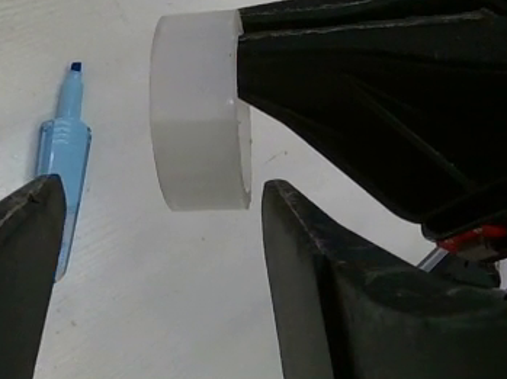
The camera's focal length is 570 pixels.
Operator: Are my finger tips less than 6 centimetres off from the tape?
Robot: Yes
